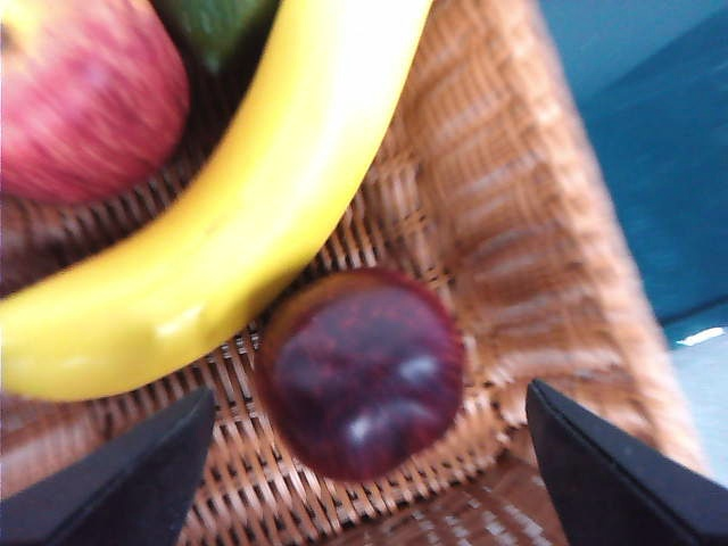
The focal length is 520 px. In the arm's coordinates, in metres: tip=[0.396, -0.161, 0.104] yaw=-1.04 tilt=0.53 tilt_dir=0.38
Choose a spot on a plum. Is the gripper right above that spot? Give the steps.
Plum: pixel (364, 373)
Spot straight below the gripper: (375, 397)
Offset right in the picture ≈ -0.003 m
Offset up in the picture ≈ 0.005 m
Picture right, in the arm's axes = (cos(yaw), sin(yaw)) = (cos(-1.04), sin(-1.04)) = (0.506, -0.862)
Picture up, in the arm's axes = (-sin(yaw), cos(yaw)) = (0.862, 0.506)
Move = offset right × picture right + offset up × picture up = -0.003 × (0.506, -0.862) + 0.005 × (0.862, 0.506) = (0.003, 0.005) m
Goal = tip + move = (0.396, -0.161) + (0.003, 0.005) = (0.399, -0.156) m
Length of the move = √(0.003² + 0.005²) = 0.006 m
Lined up (within 0.02 m)? 0.006 < 0.02, so yes
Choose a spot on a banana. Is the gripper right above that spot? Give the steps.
Banana: pixel (245, 217)
Spot straight below the gripper: (375, 397)
Offset right in the picture ≈ -0.035 m
Offset up in the picture ≈ 0.049 m
Picture right, in the arm's axes = (cos(yaw), sin(yaw)) = (cos(-1.04), sin(-1.04)) = (0.506, -0.862)
Picture up, in the arm's axes = (-sin(yaw), cos(yaw)) = (0.862, 0.506)
Move = offset right × picture right + offset up × picture up = -0.035 × (0.506, -0.862) + 0.049 × (0.862, 0.506) = (0.025, 0.055) m
Goal = tip + move = (0.396, -0.161) + (0.025, 0.055) = (0.421, -0.106) m
Length of the move = √(0.025² + 0.055²) = 0.060 m
Lined up (within 0.02 m)? 0.060 ≥ 0.02, so no
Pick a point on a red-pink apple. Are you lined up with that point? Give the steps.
Red-pink apple: pixel (85, 102)
Spot straight below the gripper: (375, 397)
Offset right in the picture ≈ -0.071 m
Offset up in the picture ≈ 0.071 m
Picture right, in the arm's axes = (cos(yaw), sin(yaw)) = (cos(-1.04), sin(-1.04)) = (0.506, -0.862)
Picture up, in the arm's axes = (-sin(yaw), cos(yaw)) = (0.862, 0.506)
Move = offset right × picture right + offset up × picture up = -0.071 × (0.506, -0.862) + 0.071 × (0.862, 0.506) = (0.025, 0.097) m
Goal = tip + move = (0.396, -0.161) + (0.025, 0.097) = (0.421, -0.064) m
Length of the move = √(0.025² + 0.097²) = 0.100 m
Lined up (within 0.02 m)? 0.100 ≥ 0.02, so no
